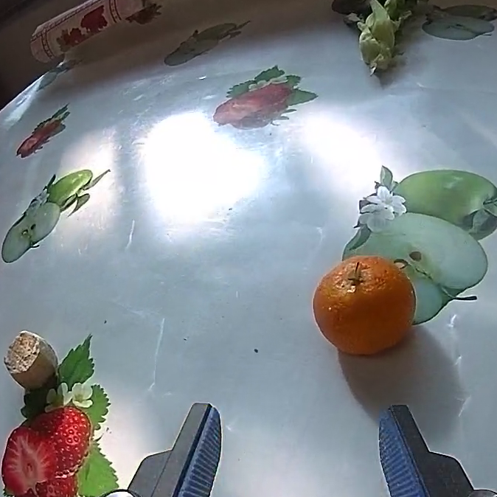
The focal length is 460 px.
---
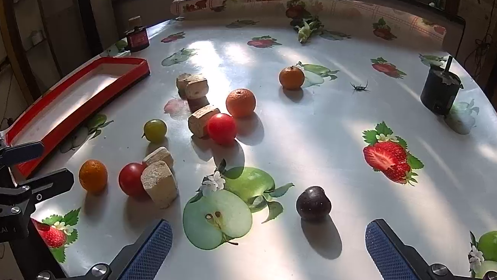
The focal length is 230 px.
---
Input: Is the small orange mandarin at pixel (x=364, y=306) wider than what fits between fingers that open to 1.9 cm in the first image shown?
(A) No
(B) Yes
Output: B
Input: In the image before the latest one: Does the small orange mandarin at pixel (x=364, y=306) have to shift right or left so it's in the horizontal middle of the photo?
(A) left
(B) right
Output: A
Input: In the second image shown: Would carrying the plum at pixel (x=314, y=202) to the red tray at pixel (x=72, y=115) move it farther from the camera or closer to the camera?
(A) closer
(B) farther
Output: B
